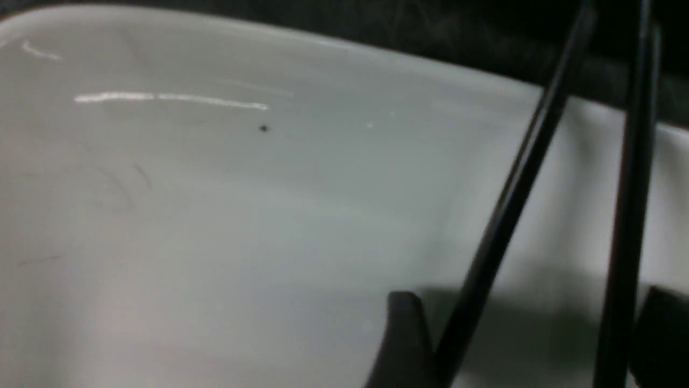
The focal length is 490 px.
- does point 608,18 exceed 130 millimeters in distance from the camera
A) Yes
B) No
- B
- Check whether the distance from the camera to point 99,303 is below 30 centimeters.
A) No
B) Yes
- B
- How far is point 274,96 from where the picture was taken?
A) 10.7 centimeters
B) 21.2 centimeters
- A
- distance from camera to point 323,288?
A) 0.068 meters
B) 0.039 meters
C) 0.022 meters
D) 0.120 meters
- D
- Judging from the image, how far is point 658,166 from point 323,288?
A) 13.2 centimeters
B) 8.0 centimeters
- B
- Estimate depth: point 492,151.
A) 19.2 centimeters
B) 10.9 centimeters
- B
